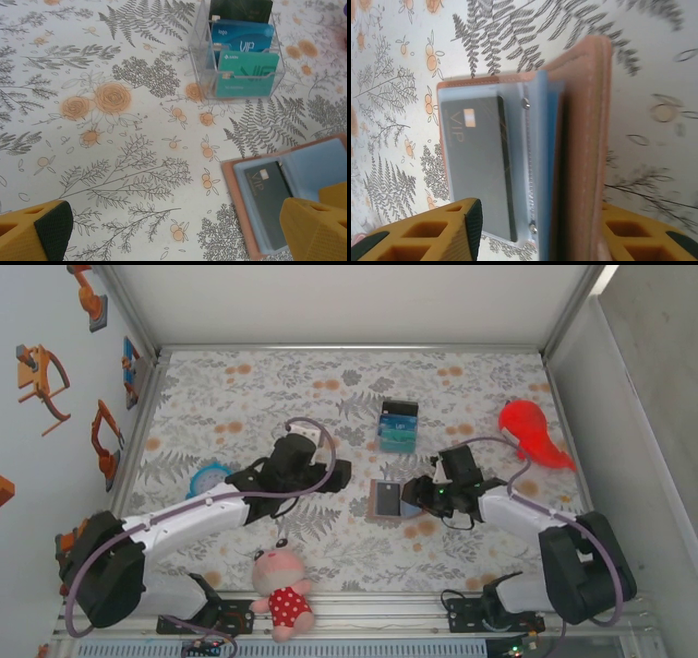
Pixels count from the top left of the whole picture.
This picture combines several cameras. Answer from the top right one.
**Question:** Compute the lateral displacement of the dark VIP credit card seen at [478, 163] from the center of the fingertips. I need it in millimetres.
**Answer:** 30 millimetres left to line up with the dark VIP credit card seen at [478, 163].

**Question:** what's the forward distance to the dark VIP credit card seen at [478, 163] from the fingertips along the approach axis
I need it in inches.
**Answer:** Close to 1.7 inches.

